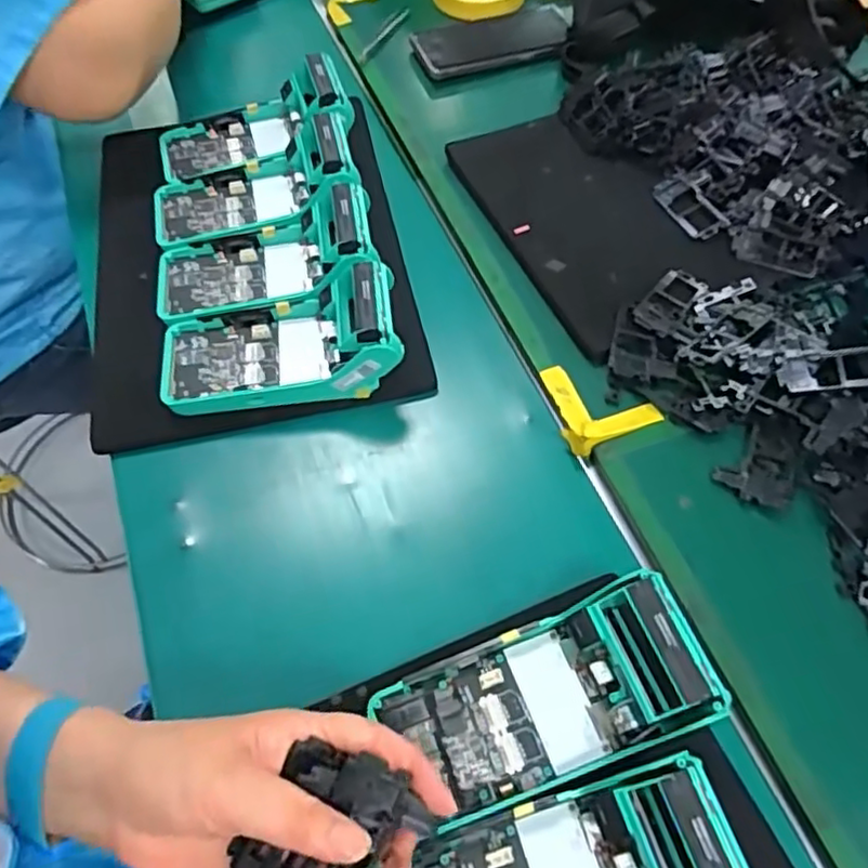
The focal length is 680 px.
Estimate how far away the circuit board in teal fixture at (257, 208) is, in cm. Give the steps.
Opposite edges: (154, 208), (360, 182)
Physical span ≈ 17.0 cm
Apparent span = √((360 − 154)² + (208 − 182)²) = 208 px
Depth = focal length × physical span ÷ apparent span = 680 × 17.0 ÷ 208 = 55.6 cm
